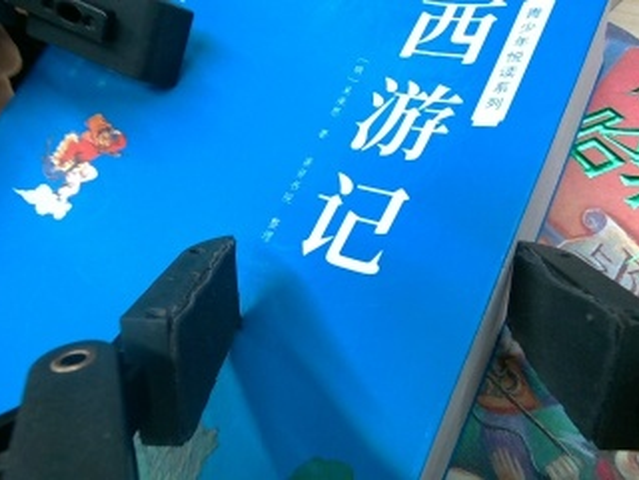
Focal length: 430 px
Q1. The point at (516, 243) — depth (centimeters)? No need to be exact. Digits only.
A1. 8

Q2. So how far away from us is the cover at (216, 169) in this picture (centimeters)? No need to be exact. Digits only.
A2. 11

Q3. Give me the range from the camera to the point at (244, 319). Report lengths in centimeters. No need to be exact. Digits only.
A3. 9

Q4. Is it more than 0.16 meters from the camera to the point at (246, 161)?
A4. Nope.

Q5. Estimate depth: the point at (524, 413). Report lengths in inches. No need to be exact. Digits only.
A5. 4

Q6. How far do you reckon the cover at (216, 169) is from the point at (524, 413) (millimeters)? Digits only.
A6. 95

